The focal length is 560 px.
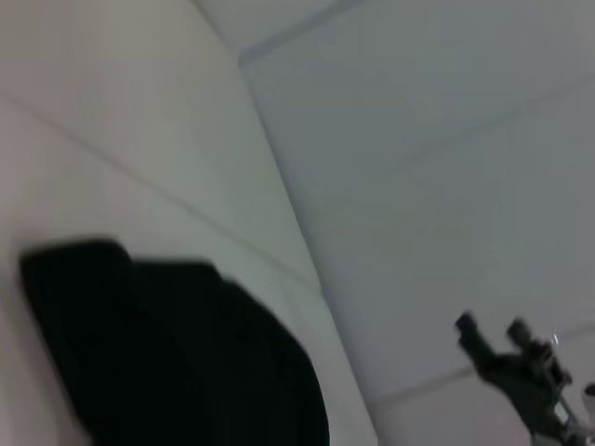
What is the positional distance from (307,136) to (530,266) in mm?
449

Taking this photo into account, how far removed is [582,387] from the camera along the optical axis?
796 millimetres

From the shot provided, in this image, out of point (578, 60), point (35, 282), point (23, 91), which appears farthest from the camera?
point (578, 60)

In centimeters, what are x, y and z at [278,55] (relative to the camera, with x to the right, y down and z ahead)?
(-2.6, -34.0, 113.0)

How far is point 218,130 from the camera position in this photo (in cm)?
77.5

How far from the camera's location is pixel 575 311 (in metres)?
0.826

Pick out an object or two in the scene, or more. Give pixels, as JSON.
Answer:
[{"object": "black shirt", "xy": [177, 353]}]

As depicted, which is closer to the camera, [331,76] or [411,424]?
[411,424]

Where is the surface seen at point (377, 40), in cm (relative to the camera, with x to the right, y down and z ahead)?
(16.1, -34.6, 106.0)

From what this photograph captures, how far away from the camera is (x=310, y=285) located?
0.878 m

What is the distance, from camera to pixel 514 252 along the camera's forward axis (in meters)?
0.874

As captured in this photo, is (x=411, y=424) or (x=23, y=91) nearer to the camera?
(x=23, y=91)

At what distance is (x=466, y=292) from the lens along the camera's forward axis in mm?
880

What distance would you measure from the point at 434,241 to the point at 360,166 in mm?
190

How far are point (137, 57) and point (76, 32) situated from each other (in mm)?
112

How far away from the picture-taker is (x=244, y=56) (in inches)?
44.92

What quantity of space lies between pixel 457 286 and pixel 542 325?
0.129 metres

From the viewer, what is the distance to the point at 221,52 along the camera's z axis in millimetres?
1011
